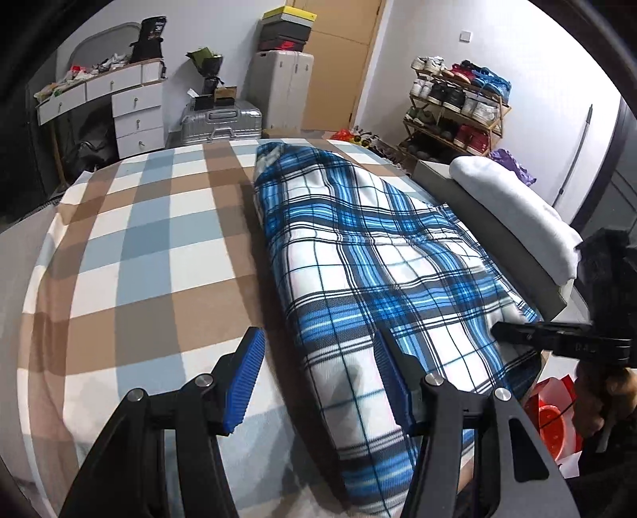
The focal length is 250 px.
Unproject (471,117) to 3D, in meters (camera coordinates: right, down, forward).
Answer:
(0.784, -0.806, 0.909)

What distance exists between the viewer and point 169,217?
0.814 ft

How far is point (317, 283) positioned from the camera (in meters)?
0.168

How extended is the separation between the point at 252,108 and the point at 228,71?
593 mm

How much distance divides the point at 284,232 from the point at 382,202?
120mm

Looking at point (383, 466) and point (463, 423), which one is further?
point (383, 466)

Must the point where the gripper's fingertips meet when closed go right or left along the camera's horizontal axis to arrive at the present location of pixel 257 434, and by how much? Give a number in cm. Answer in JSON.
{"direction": "left", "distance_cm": 3.9}

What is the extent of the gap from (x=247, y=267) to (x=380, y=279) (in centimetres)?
11.8

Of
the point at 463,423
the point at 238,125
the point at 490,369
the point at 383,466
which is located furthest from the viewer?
the point at 238,125

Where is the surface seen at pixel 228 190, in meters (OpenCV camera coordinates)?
(-0.126, -0.113, 0.309)

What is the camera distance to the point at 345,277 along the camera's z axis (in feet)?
0.583

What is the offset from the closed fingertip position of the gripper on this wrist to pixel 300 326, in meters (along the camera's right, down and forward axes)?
(-0.012, -0.001, 0.021)

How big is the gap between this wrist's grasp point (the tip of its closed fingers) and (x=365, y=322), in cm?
3.7

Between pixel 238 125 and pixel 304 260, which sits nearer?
pixel 304 260

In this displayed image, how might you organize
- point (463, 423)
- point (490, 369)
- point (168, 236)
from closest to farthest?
point (463, 423) → point (490, 369) → point (168, 236)

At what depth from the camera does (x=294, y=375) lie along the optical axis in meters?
0.160

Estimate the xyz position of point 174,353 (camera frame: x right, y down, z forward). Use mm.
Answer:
(-105, 58, 149)

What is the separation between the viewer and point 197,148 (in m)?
0.405

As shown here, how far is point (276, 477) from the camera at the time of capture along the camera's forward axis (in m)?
0.109

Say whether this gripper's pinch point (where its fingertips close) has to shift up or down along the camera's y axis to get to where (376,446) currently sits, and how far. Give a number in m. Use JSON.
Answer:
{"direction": "down", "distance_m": 0.057}

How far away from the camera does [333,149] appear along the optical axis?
503mm

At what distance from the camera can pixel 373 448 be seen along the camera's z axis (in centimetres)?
10.3

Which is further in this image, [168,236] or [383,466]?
[168,236]

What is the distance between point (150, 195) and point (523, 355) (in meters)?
0.473

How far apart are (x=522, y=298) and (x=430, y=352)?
0.902ft

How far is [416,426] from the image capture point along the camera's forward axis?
62 mm

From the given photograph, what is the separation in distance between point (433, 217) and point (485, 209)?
168 millimetres
